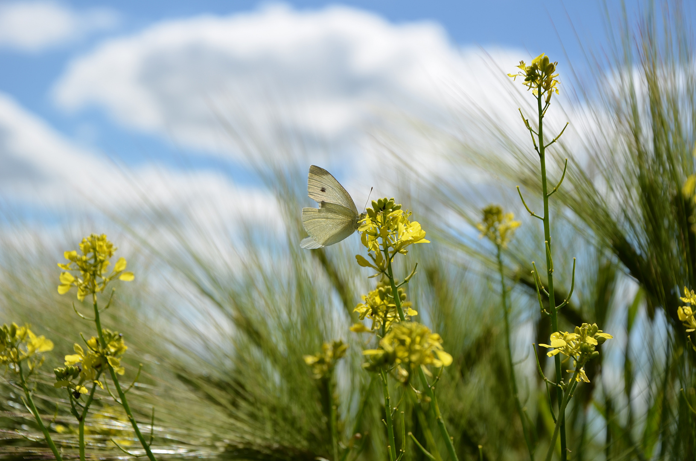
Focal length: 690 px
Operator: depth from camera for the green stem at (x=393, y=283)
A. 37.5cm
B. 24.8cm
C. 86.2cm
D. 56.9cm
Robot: B
